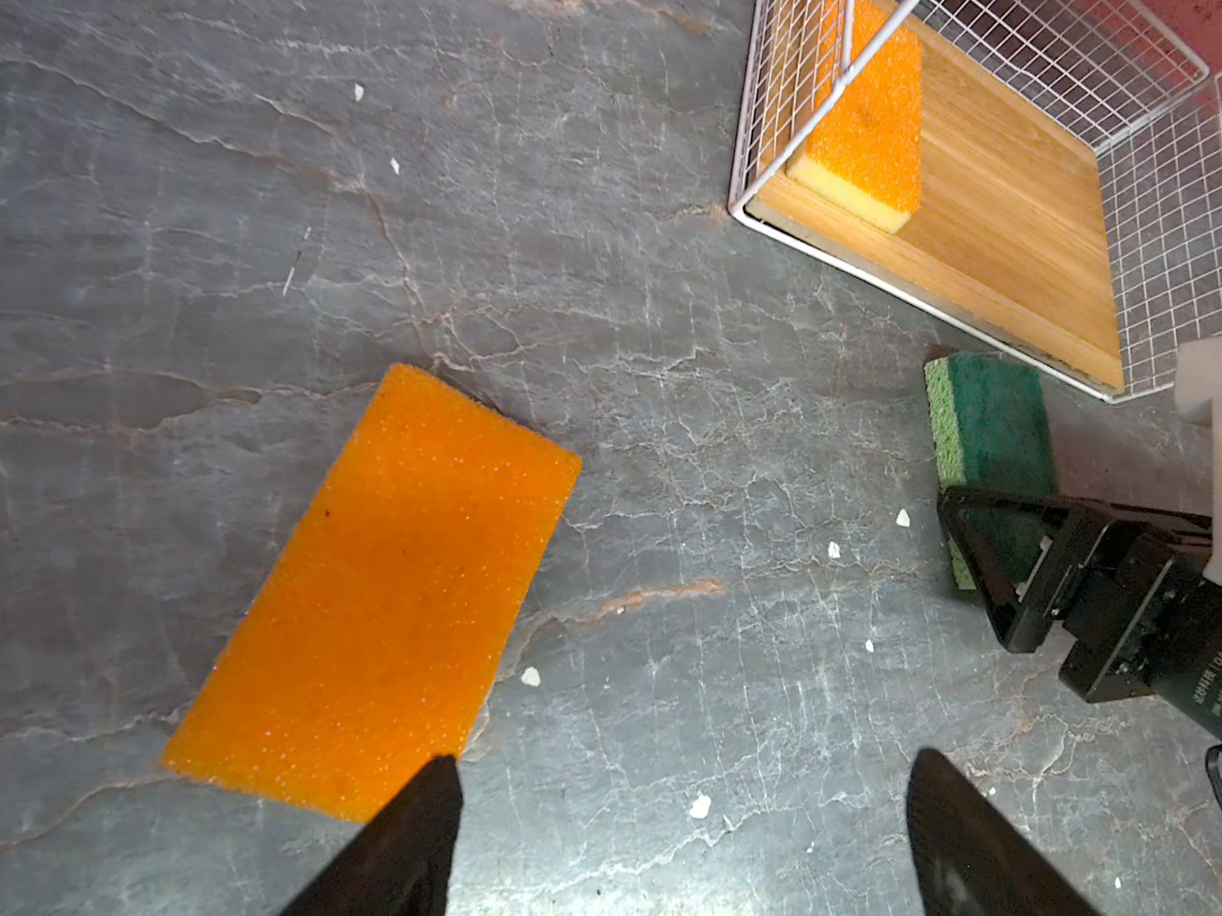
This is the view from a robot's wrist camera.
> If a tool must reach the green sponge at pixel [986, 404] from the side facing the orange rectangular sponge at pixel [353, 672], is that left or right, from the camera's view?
Left
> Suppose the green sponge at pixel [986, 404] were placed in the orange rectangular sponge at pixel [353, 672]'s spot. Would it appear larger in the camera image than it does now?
Yes
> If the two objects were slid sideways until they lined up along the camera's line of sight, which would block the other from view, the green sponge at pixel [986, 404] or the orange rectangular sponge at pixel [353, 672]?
The orange rectangular sponge
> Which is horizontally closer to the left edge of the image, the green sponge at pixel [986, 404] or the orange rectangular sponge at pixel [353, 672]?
The orange rectangular sponge
